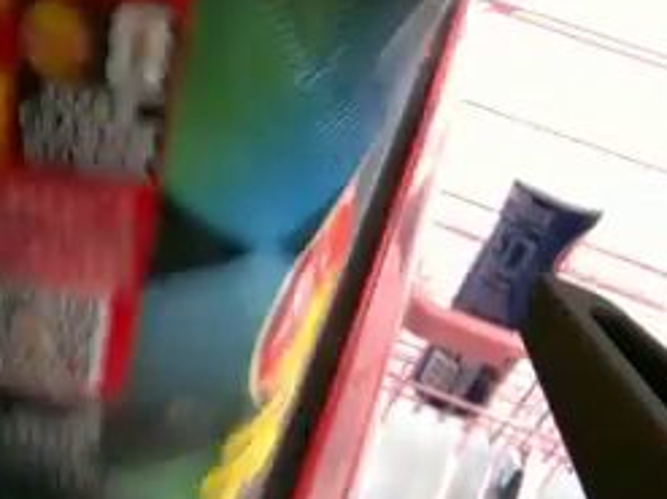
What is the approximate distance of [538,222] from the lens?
2.193 feet

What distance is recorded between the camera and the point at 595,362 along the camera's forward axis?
115 millimetres

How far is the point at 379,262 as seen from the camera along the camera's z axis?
0.347 metres

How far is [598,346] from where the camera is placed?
0.378ft

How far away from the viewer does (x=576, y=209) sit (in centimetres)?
66.0

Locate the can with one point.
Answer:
[95,327]

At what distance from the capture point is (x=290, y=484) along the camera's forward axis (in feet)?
0.863

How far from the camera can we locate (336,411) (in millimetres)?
286
